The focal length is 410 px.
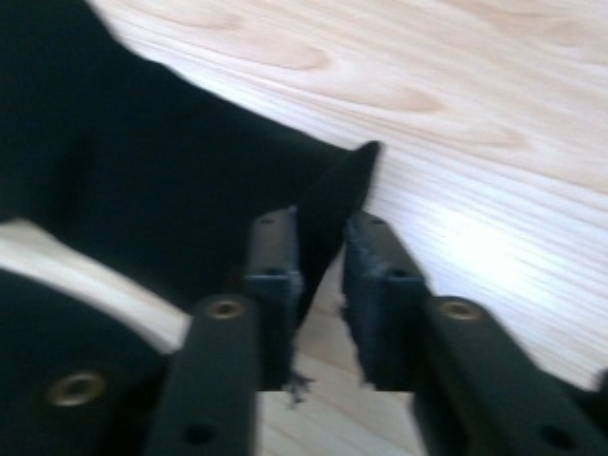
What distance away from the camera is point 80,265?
144 mm

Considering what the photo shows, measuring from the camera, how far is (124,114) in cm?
16.1

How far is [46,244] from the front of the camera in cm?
14.5

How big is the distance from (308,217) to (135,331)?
69mm

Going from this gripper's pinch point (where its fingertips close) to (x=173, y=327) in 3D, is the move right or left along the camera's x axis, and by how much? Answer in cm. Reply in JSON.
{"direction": "left", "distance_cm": 4.5}

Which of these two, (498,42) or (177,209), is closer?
(177,209)

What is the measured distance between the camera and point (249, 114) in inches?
6.53

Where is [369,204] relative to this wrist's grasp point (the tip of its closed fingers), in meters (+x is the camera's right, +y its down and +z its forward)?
(0.024, -0.016, 0.048)

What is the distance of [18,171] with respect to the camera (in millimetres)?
148

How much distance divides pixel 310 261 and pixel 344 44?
0.347 feet

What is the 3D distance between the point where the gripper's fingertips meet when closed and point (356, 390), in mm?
59

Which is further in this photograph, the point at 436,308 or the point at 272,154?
the point at 272,154

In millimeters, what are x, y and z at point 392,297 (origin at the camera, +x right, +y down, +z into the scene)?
(16, 13, 77)

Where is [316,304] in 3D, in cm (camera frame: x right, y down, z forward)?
(0.4, 2.7, 14.7)

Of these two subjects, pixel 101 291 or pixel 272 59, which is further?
pixel 272 59

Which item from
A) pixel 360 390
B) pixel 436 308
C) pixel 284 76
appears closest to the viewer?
pixel 436 308

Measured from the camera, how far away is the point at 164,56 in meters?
0.17

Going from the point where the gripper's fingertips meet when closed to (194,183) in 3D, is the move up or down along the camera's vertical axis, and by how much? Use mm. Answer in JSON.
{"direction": "up", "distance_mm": 23}

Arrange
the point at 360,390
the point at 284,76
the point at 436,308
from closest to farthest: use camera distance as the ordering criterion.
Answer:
the point at 436,308, the point at 360,390, the point at 284,76

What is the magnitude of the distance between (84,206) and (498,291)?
0.15 meters

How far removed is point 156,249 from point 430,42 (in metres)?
0.14

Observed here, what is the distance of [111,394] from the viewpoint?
0.183 feet

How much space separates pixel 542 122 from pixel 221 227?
0.451 ft

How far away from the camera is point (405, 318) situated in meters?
0.08

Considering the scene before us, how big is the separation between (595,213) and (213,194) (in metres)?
0.15

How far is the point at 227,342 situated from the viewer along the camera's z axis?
0.06 metres

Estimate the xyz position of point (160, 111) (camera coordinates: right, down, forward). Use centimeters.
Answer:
(-5.8, -4.7, 16.2)
